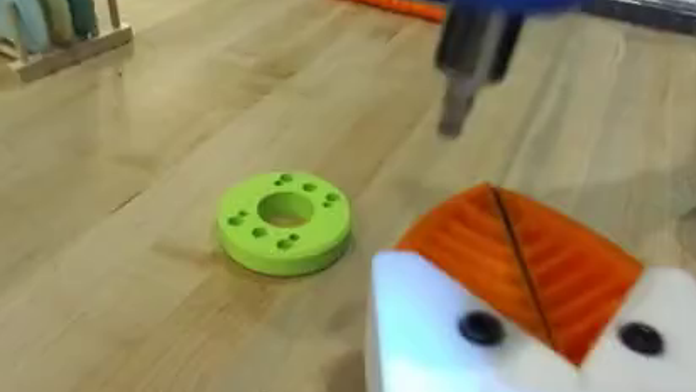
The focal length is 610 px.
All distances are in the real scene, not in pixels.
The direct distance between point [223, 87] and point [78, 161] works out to 157 mm.
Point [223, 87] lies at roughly 573 mm from the camera.
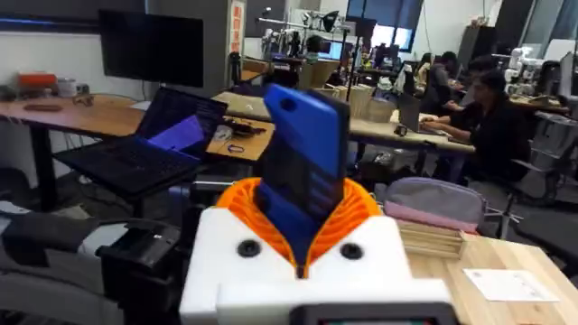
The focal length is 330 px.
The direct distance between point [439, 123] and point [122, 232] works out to 2291 mm.
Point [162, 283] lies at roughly 313 mm from the camera.
